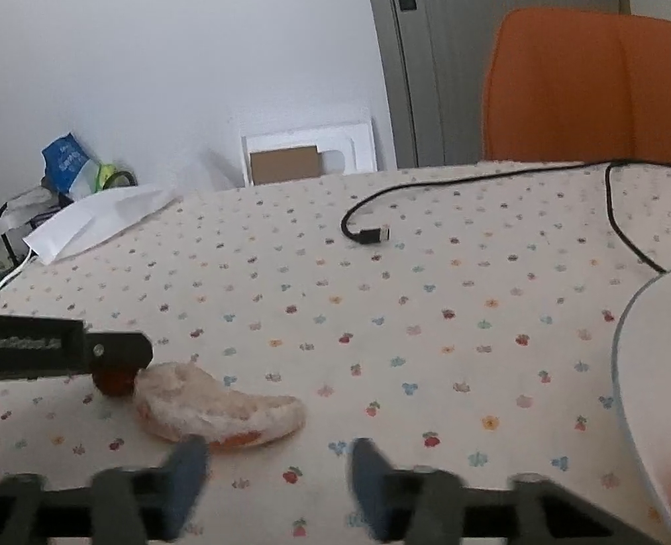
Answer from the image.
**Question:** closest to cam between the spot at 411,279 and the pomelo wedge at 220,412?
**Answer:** pomelo wedge at 220,412

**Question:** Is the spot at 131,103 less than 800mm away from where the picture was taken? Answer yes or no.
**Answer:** no

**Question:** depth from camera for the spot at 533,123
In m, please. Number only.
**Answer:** 0.563

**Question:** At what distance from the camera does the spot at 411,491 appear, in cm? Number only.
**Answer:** 9.0

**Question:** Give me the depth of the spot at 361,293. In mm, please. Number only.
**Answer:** 283

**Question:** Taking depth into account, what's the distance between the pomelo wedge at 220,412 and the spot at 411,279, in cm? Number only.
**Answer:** 14.5

